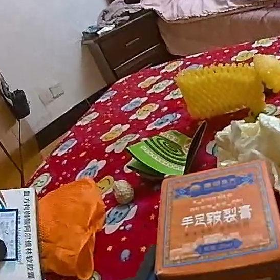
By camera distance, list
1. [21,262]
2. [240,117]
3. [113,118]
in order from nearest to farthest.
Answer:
1. [21,262]
2. [240,117]
3. [113,118]

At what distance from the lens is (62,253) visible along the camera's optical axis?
0.749 feet

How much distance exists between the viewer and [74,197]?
0.930 feet

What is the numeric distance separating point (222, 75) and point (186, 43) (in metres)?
1.573

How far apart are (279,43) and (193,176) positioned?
0.381 metres

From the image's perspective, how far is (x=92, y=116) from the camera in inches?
19.75

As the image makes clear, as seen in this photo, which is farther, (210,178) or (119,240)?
(119,240)

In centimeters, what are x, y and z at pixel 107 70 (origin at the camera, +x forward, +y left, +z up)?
(203.5, 22.8, 45.3)

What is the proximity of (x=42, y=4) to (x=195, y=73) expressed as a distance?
204.8cm

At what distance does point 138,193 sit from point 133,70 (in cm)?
177.7

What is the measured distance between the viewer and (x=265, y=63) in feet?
0.777

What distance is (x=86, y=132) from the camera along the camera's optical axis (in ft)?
1.491

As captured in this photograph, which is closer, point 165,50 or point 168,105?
point 168,105

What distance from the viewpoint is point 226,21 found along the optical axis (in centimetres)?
132.2

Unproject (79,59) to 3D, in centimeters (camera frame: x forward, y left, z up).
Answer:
(218.4, 45.5, 57.3)

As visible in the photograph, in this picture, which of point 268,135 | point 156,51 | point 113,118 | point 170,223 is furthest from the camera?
point 156,51

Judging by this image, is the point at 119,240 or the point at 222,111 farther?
the point at 222,111

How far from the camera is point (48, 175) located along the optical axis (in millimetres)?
400

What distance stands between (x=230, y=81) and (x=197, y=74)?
3.2 cm

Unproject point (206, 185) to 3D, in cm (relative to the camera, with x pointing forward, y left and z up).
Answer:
(12.0, -2.6, -1.8)

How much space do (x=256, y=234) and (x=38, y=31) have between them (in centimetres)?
221.4

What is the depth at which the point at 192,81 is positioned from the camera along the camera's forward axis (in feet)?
0.926

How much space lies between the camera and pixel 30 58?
80.70 inches
